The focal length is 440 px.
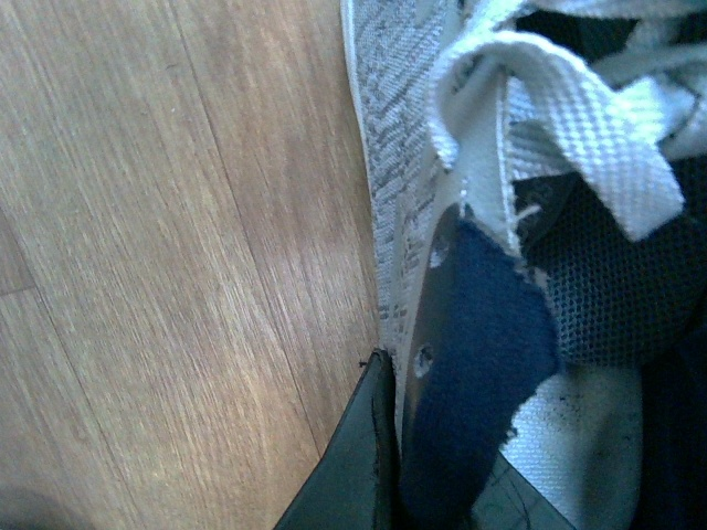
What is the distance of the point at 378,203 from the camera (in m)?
0.12

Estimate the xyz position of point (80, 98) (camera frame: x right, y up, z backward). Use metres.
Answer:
(-0.103, 0.065, -0.164)

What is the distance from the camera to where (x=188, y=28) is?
152 mm

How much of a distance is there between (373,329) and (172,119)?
0.353 ft

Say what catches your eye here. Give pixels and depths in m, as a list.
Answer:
- navy collar (474, 364): 0.058 m

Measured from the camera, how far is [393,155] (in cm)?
9.9

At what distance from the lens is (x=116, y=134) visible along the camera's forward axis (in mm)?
165

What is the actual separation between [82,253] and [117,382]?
60 mm

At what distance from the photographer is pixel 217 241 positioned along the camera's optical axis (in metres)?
0.17

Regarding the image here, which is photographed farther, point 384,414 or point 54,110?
point 54,110

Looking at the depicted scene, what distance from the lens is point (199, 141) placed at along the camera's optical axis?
161 mm

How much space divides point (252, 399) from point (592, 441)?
129 millimetres

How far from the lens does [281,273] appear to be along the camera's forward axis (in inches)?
6.67

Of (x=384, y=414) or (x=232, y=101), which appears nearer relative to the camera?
(x=384, y=414)

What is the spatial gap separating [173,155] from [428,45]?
11.4 centimetres

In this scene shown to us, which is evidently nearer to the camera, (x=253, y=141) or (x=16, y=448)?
(x=253, y=141)

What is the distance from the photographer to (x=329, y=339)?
174mm

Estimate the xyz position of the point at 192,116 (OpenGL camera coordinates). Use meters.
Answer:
(-0.058, 0.056, -0.159)
